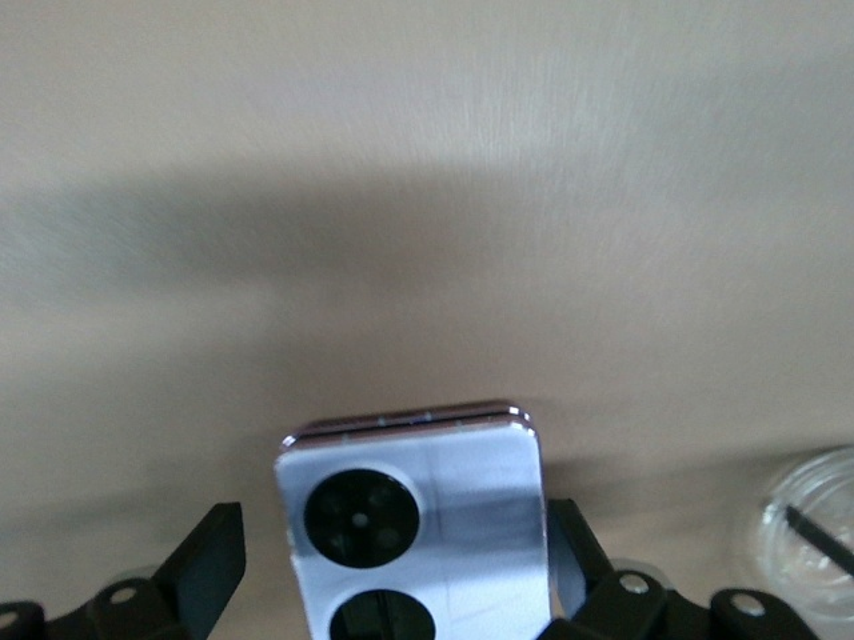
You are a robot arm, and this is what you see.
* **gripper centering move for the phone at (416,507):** right: 7 millimetres and up: 9 millimetres
